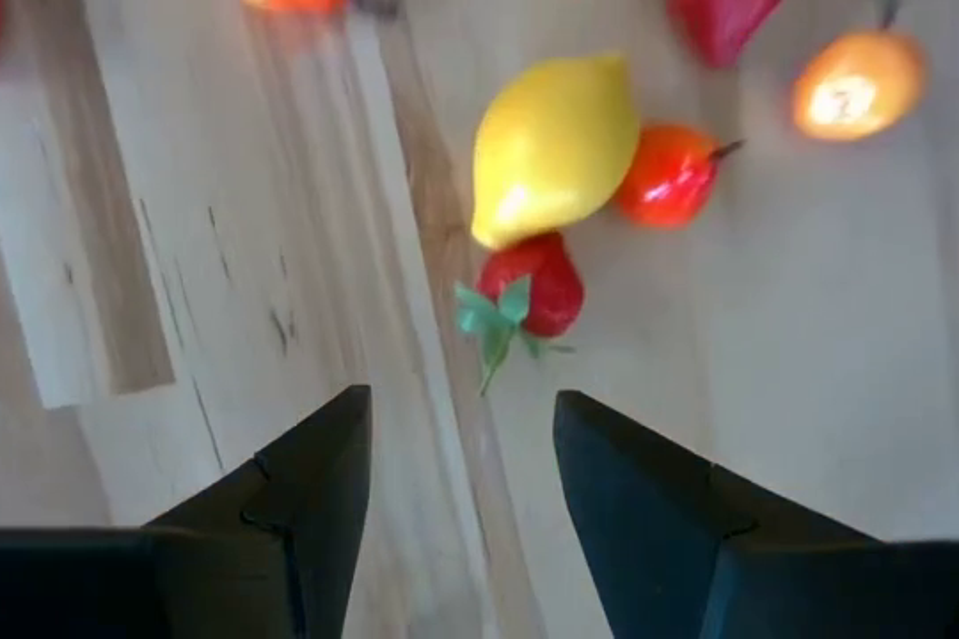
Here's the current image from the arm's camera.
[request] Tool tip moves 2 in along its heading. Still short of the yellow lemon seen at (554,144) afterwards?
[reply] Yes
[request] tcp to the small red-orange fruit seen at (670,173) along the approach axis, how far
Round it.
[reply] 3 in
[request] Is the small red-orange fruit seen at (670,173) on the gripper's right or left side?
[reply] Right
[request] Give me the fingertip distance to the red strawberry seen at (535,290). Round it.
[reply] 3 in
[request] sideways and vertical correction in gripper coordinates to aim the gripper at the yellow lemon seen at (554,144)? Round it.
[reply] 1 in right and 2 in up
